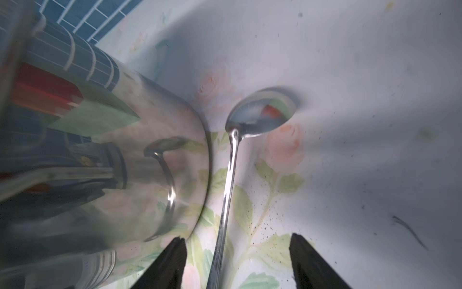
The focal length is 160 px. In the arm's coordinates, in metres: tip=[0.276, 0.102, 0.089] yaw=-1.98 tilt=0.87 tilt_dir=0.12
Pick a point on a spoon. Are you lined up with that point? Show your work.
Spoon: at (249, 118)
Spot straight below the gripper: (276, 223)
Error right in the picture ≈ -0.010 m
Error up in the picture ≈ 0.094 m
Picture right, in the arm's axes = (cos(yaw), sin(yaw)) = (cos(-1.98), sin(-1.98)) = (-0.398, -0.917)
Picture up, in the arm's axes = (-sin(yaw), cos(yaw)) = (0.917, -0.398)
Move = error right * picture right + error up * picture up = -0.010 * (-0.398, -0.917) + 0.094 * (0.917, -0.398) = (0.090, -0.028) m
Goal = tip + move = (0.276, 0.102) + (0.090, -0.028) = (0.366, 0.074) m
Length of the move = sqrt(0.090^2 + (-0.028)^2) = 0.094 m
Lined up (within 0.02 m)? 0.094 >= 0.02, so no
